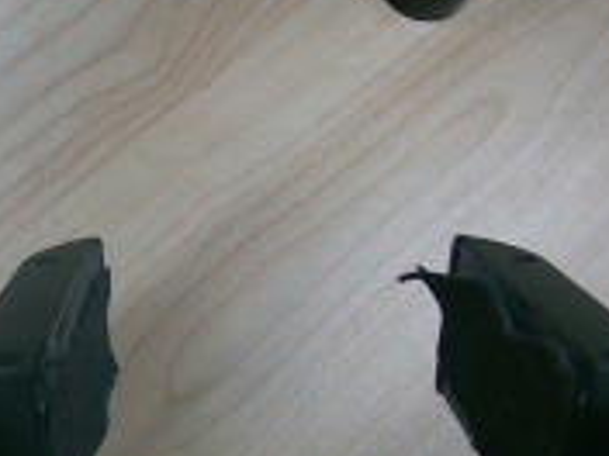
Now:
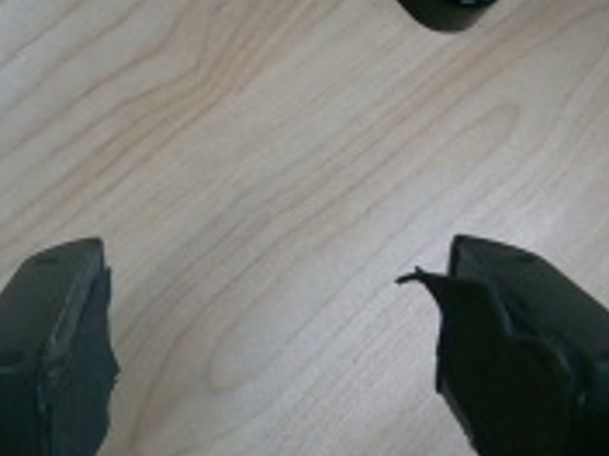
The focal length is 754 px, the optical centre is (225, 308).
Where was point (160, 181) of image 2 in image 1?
[120, 183]
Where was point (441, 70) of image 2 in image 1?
[420, 62]
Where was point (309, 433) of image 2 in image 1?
[274, 443]
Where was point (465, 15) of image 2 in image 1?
[446, 3]
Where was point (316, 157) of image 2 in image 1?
[285, 155]
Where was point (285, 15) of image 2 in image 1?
[254, 7]
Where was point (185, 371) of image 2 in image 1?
[144, 379]
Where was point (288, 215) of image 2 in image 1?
[255, 217]
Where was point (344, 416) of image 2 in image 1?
[311, 425]
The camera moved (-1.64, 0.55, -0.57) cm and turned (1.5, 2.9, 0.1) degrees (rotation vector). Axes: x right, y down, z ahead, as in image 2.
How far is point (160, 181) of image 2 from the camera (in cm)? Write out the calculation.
Match in image 1: (120, 183)
Lens distortion: small
With the camera's turn undone = (120, 183) rotated by (-1.5, -2.9, -0.1) degrees = (81, 202)
Disparity in x = 81 - 160 = -79 px
Pixels from centre = 81 - 225 = -144 px
Depth = (focal length * move right - pixels from centre * move ahead) / disparity = (754 * (-1.64) - (-144) * (-0.57)) / (-79) = (-1236.56 - 82.08) / (-79) = -1318.64 / (-79) = 16.7 cm
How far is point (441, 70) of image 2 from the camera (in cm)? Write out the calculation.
Match in image 1: (420, 62)
Lens distortion: small
With the camera's turn undone = (420, 62) rotated by (-1.5, -2.9, -0.1) degrees = (378, 86)
Disparity in x = 378 - 441 = -63 px
Pixels from centre = 378 - 225 = 153 px
Depth = (focal length * move right - pixels from centre * move ahead) / disparity = (754 * (-1.64) - 153 * (-0.57)) / (-63) = (-1236.56 - (-87.21)) / (-63) = -1149.35 / (-63) = 18.2 cm
